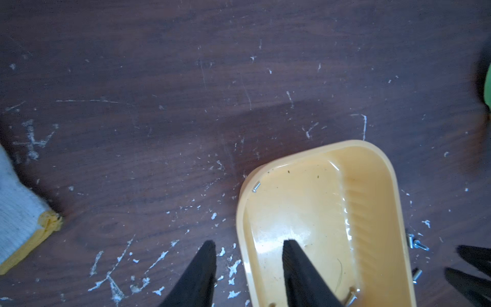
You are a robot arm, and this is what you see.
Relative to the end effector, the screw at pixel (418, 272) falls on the right.
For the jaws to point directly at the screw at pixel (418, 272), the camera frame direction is down.
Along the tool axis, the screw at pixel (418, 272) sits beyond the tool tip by 9 cm.
